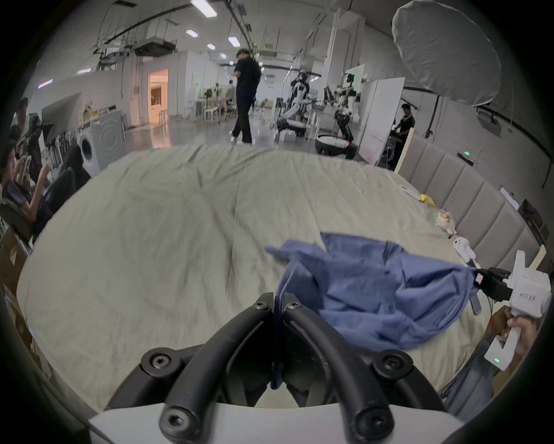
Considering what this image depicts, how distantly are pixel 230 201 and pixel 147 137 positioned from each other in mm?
4942

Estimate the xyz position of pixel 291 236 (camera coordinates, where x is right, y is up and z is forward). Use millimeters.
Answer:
(31, -31, 368)

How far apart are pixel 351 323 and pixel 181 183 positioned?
0.580 metres

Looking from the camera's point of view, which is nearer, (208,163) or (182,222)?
(182,222)

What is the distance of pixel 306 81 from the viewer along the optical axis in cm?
284.3

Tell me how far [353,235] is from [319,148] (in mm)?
2592

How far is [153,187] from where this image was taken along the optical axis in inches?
17.48

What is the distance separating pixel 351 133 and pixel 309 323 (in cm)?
305.9

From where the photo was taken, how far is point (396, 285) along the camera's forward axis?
259 millimetres

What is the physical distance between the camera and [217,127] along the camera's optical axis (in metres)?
3.798

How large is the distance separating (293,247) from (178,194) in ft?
1.205

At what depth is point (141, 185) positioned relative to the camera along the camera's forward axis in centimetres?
44.6

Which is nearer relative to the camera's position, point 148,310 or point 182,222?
point 148,310

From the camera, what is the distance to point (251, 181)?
0.538 meters

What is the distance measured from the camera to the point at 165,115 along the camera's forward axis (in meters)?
4.382

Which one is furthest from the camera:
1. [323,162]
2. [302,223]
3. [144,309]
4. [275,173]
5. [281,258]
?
[323,162]

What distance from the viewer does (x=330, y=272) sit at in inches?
10.97

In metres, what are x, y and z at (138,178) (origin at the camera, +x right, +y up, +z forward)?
(-0.546, 0.174, 0.482)

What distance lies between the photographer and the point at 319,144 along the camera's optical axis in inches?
99.62

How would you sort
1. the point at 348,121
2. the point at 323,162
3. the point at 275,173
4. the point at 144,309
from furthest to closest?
the point at 348,121 > the point at 323,162 > the point at 275,173 > the point at 144,309

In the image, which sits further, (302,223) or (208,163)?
(208,163)

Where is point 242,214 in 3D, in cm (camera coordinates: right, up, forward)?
(-8.7, 1.9, 40.0)

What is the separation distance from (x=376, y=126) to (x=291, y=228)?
10.472ft
